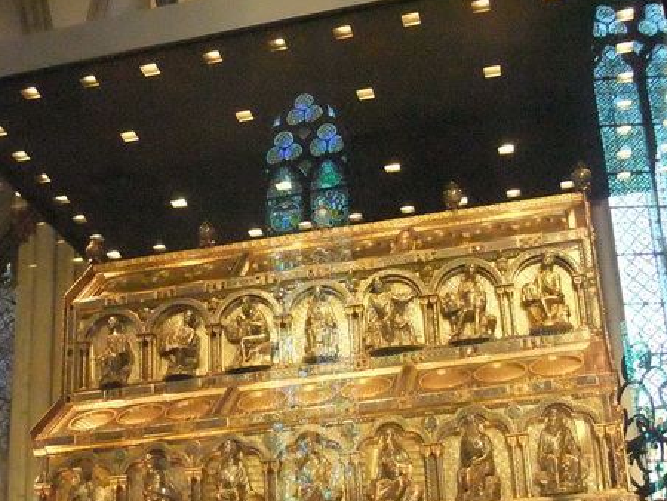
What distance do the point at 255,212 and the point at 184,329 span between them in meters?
0.41

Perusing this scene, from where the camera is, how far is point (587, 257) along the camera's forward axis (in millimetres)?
3185

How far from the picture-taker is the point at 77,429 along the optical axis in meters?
3.19

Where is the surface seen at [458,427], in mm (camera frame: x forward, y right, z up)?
(2910, 315, -447)

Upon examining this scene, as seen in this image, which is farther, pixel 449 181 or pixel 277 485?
pixel 449 181

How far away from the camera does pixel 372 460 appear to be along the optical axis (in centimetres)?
290

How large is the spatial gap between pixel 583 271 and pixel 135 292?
4.21ft

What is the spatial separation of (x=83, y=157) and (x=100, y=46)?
1.20 feet

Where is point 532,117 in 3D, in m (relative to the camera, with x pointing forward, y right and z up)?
(3.47, 0.58, 0.38)

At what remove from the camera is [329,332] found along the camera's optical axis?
3.16 meters

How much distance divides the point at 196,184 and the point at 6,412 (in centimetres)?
88

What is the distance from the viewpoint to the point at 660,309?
2988mm

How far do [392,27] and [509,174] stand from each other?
537 mm

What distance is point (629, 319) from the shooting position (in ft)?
9.85

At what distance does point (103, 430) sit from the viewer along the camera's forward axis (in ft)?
10.3

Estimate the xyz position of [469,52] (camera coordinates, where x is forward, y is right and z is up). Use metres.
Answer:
(3.39, 0.38, 0.56)

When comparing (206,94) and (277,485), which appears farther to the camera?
(206,94)

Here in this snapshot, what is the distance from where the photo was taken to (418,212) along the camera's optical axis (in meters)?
3.40

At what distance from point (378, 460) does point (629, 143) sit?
1139mm

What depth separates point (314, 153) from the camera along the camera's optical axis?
3.49 meters
